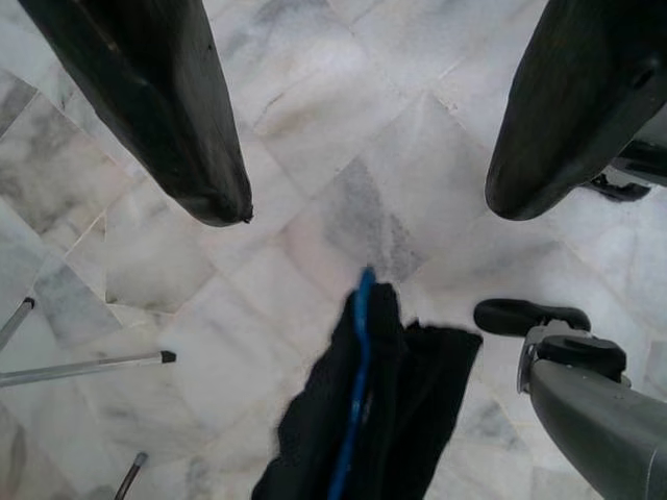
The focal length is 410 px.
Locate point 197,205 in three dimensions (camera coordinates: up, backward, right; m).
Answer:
(0.010, -0.081, -0.026)

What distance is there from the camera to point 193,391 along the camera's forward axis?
0.898 metres

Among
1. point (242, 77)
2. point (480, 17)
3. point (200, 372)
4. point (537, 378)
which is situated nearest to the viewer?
point (537, 378)

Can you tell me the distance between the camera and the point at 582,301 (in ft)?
2.175

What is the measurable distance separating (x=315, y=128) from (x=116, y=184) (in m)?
0.440

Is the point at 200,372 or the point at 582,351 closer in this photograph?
the point at 582,351

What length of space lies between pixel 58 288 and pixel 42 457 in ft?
1.516

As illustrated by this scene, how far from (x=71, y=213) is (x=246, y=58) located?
509 millimetres

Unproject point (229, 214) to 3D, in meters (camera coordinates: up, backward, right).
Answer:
(0.009, -0.088, -0.022)

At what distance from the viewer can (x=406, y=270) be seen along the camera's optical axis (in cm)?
73.6

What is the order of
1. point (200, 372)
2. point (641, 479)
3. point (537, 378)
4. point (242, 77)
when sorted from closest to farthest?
1. point (641, 479)
2. point (537, 378)
3. point (242, 77)
4. point (200, 372)

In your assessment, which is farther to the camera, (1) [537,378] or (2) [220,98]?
(1) [537,378]

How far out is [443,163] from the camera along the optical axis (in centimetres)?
68.8

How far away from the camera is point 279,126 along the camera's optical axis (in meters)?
0.745

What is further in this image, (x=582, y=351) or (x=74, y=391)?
(x=74, y=391)

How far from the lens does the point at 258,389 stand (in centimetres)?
85.8

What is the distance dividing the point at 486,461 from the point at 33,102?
1.153 m

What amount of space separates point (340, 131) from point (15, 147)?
72.6 centimetres

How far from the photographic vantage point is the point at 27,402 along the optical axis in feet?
3.300

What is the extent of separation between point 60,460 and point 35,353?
11.16 inches

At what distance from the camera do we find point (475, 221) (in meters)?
0.683

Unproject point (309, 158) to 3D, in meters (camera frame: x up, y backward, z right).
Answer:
(0.176, -0.742, -0.042)

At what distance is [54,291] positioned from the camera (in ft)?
3.050
